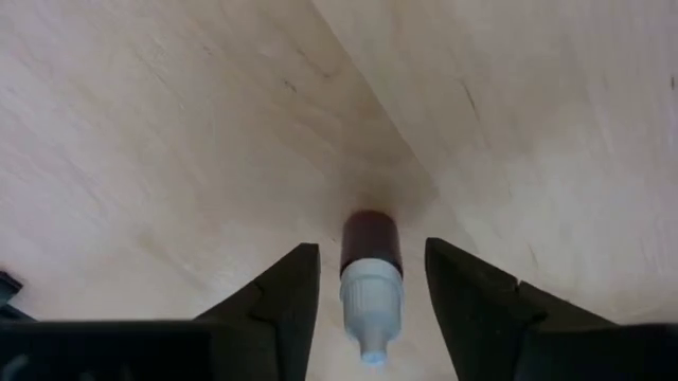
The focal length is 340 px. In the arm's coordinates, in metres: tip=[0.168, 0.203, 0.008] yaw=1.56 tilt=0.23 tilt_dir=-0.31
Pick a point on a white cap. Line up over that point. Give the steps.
White cap: pixel (371, 292)
Spot straight below the gripper: (373, 249)
Offset right in the image ≈ -0.001 m
Offset up in the image ≈ 0.006 m (measured in the arm's xy plane; from this camera angle, the point appears below the landing spot)
Image right, in the arm's axes = (cos(yaw), sin(yaw)) = (cos(1.56), sin(1.56)) = (0.011, 1.000)
Image up, in the arm's axes = (-sin(yaw), cos(yaw)) = (-1.000, 0.011)
Move = offset right * image right + offset up * image up = -0.001 * (0.011, 1.000) + 0.006 * (-1.000, 0.011) = (-0.006, -0.001) m
New position = tip + move = (0.168, 0.203) + (-0.006, -0.001) = (0.162, 0.202) m
Length of the move = sqrt((-0.006)^2 + (-0.001)^2) = 0.006 m
Lined up already (within 0.02 m)? 0.006 < 0.02, so yes
